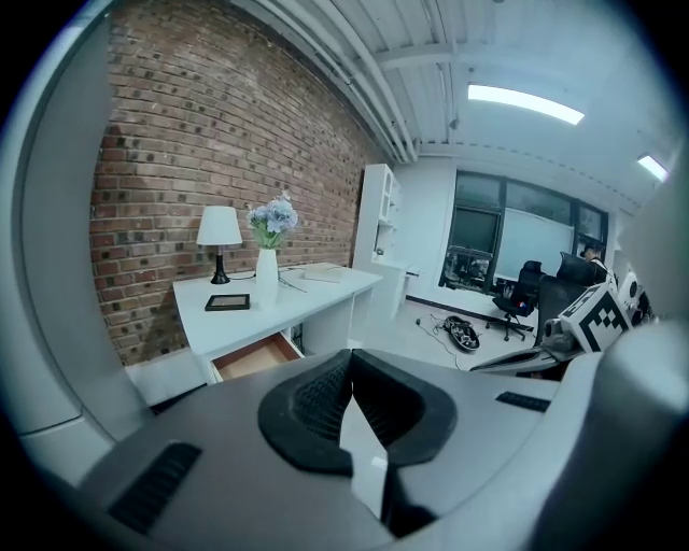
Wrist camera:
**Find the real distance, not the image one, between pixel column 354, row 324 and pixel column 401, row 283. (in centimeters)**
Approx. 90.9 cm

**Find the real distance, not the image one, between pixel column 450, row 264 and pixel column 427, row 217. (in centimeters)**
Approx. 101.2 cm

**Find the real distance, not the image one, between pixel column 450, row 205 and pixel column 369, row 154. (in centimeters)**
Approx. 174.5 cm

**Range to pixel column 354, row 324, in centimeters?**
Approx. 145.6 cm

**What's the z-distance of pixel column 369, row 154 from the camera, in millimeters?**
Approx. 1939 mm

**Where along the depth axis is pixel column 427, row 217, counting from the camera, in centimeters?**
Approx. 276.4 cm

